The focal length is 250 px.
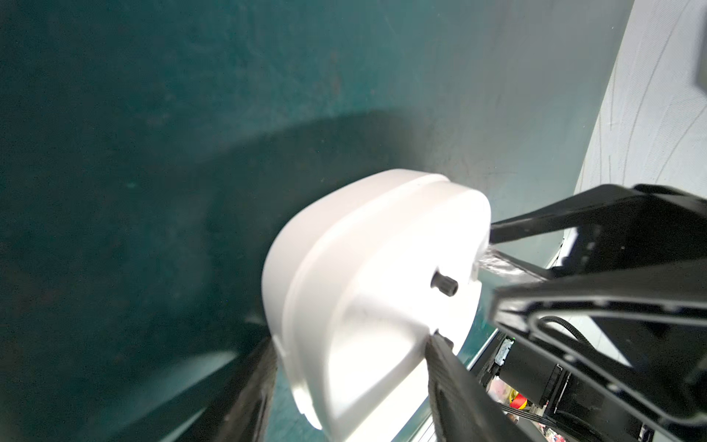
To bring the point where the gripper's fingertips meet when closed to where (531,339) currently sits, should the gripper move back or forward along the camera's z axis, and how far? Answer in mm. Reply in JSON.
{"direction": "forward", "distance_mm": 42}

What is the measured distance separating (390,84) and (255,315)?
0.308ft

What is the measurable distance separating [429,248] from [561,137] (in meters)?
0.32

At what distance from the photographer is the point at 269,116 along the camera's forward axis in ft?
0.23

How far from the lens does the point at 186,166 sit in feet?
0.20

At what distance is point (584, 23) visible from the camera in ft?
0.75

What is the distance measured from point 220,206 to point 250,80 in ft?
0.10

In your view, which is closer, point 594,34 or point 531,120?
point 531,120

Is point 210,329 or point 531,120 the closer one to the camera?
point 210,329

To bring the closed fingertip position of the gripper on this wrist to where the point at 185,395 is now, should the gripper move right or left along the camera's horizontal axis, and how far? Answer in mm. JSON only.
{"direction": "left", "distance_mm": 52}

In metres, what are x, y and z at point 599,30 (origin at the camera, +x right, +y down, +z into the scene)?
(0.274, -0.190, 0.271)

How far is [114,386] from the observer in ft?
0.21

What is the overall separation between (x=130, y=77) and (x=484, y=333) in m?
0.38

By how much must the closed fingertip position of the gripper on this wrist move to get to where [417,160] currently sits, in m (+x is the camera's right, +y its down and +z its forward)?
(0.032, -0.076, 0.025)

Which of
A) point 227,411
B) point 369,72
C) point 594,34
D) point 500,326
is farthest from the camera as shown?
point 594,34

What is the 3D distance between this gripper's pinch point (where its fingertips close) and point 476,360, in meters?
0.31

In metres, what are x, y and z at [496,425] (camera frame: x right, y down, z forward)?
(0.034, 0.046, 0.058)

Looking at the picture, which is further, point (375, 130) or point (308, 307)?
point (375, 130)

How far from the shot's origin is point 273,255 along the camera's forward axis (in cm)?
8.1

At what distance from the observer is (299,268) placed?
0.07 metres

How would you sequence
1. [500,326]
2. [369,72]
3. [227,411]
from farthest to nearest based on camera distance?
[500,326], [369,72], [227,411]

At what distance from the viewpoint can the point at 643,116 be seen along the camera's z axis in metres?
0.39

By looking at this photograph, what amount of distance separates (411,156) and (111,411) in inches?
5.08

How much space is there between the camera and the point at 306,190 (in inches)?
3.30

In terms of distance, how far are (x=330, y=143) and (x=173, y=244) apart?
5.3cm

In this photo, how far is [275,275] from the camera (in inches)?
3.11

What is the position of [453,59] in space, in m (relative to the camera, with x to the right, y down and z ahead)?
(0.048, -0.069, 0.116)
